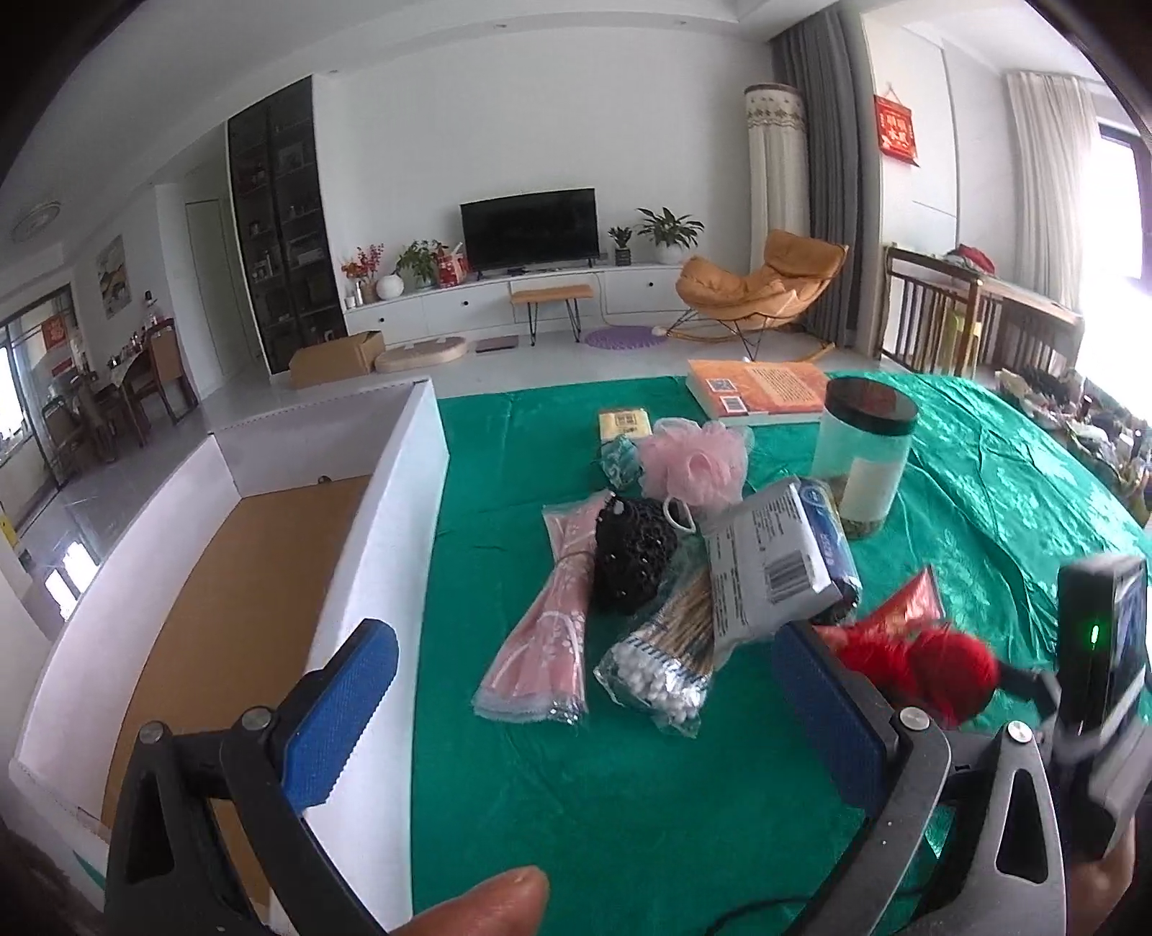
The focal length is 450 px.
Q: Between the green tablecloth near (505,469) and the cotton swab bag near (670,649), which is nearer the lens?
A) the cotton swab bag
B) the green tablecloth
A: A) the cotton swab bag
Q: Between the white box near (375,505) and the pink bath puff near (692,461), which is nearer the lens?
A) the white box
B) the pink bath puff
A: A) the white box
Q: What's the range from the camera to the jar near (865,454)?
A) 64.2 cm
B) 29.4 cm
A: B) 29.4 cm
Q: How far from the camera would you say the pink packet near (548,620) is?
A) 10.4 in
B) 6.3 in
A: A) 10.4 in
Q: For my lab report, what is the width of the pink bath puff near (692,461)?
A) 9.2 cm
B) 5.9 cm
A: A) 9.2 cm
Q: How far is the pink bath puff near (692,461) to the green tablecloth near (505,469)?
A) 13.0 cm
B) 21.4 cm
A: B) 21.4 cm
